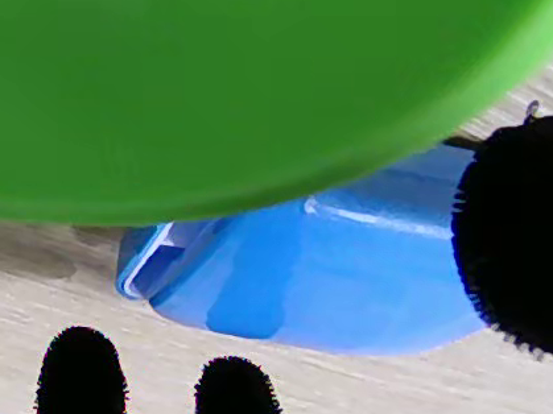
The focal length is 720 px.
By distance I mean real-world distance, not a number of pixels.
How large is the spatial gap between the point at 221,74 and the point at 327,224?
2.08 inches

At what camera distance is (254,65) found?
2.45 inches

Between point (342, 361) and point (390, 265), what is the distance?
4.56 inches

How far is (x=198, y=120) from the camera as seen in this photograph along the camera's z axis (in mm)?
64

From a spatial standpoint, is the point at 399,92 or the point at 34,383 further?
the point at 34,383

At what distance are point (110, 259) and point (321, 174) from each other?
0.394 ft

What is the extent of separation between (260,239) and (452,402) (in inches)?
6.97

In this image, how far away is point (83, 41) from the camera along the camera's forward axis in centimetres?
6.8

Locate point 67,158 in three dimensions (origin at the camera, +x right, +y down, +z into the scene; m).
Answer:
(-0.019, -0.005, 0.065)

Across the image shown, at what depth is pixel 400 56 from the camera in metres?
0.055

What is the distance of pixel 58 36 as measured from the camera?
6.8 centimetres

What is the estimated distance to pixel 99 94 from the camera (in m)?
0.067

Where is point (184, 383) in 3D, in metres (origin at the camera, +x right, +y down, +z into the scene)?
(-0.034, 0.065, 0.266)

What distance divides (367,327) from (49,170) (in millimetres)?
89

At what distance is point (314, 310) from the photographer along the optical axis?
13.4 cm

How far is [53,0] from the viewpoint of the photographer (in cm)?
6.8

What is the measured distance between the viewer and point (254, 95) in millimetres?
62

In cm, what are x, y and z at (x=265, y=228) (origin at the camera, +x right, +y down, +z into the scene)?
(-0.2, 0.3, 11.5)

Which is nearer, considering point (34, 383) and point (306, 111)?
point (306, 111)

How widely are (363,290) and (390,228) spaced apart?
0.018m
